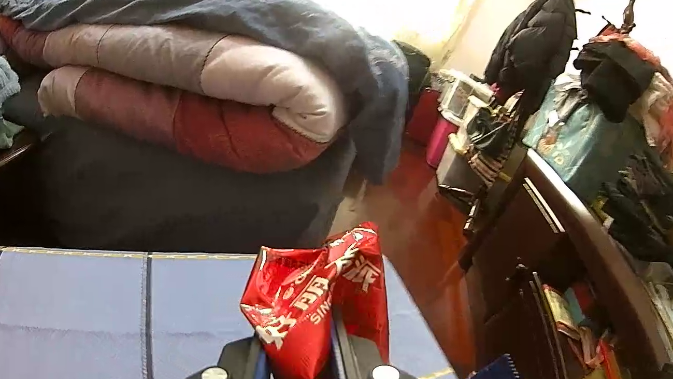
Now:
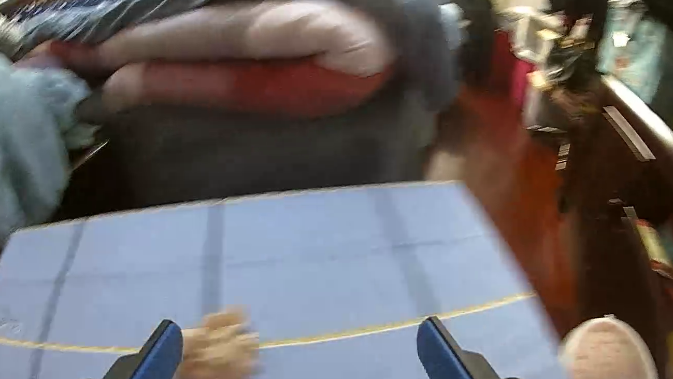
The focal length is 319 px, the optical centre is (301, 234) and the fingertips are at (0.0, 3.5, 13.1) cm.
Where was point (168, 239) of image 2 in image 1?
[97, 292]
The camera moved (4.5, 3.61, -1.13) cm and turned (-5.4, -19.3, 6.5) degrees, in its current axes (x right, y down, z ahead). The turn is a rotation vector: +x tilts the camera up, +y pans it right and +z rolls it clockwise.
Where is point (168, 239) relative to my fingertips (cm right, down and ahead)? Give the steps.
Match in image 1: (97, 292)
Lens distortion: too large to triangulate
Depth ≈ 28.7 cm
Right of the camera ≈ -12.8 cm
Down from the camera ≈ 0.5 cm
Offset = (right, down, depth) − fingertips = (-12.8, 0.5, 28.7) − (0.0, 3.5, 13.1) = (-12.8, -3.0, 15.6) cm
Would the fingertips close on that exact spot? no
